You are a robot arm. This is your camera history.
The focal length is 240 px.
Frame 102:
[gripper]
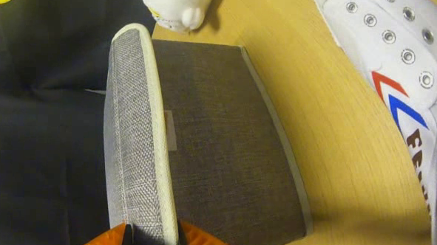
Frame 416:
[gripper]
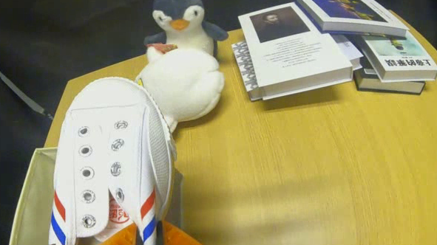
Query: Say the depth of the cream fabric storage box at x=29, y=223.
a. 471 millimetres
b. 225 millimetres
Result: b.
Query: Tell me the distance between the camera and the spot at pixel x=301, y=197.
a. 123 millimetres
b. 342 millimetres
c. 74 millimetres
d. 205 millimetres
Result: b.
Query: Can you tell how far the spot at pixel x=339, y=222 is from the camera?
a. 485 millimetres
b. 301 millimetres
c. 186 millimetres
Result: b.
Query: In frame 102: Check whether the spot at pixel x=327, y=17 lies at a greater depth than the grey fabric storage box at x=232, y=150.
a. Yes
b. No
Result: b.
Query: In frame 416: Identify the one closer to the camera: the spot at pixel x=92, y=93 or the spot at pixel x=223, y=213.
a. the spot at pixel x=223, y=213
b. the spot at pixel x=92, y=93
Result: b.
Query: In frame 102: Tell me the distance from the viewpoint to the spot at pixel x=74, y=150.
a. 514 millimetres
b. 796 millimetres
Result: b.
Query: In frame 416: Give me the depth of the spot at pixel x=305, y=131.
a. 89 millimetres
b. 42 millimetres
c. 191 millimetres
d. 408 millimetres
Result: d.
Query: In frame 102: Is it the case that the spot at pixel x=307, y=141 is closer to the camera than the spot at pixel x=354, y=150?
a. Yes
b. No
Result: b.
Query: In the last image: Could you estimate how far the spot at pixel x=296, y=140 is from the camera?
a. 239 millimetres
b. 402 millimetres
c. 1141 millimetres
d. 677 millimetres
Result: b.
